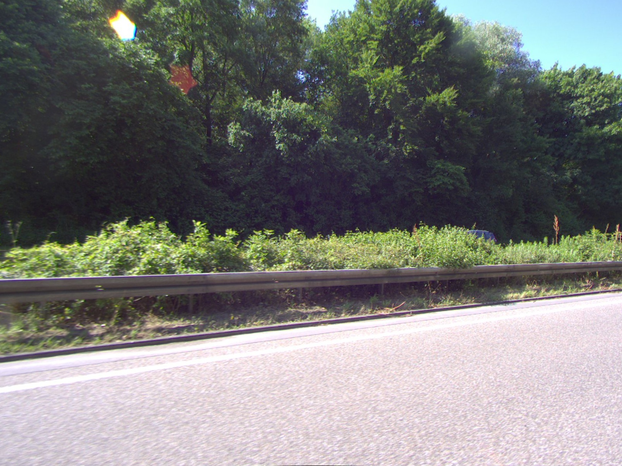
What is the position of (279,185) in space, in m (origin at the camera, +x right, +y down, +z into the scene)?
(-2.09, -3.01, 25.51)

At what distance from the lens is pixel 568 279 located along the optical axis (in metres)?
11.3

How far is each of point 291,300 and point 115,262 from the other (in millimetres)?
3067

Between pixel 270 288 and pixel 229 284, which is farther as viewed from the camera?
pixel 270 288

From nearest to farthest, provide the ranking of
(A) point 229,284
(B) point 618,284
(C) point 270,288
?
(A) point 229,284 → (C) point 270,288 → (B) point 618,284

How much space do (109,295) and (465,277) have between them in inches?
314

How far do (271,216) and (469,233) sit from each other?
58.2 ft

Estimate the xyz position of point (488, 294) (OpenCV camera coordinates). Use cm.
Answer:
(422, 141, 899)

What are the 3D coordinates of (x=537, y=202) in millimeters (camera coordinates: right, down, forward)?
(23918, -3033, 39955)

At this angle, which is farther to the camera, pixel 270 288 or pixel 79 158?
pixel 79 158

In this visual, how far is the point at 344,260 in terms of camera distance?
782 cm

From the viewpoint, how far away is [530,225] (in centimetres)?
3956

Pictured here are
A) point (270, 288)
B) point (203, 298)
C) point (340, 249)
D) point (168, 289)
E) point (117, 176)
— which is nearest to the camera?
point (168, 289)

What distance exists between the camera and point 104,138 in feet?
59.2

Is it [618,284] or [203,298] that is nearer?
[203,298]

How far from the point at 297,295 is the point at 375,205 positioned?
23326 millimetres

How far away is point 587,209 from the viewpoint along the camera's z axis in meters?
49.8

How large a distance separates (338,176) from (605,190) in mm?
33299

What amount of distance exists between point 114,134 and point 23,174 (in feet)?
16.0

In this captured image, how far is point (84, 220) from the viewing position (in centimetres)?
2086

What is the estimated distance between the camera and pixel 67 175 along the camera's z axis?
1970cm

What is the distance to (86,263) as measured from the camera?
623 cm

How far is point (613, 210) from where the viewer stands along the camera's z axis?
46.9m
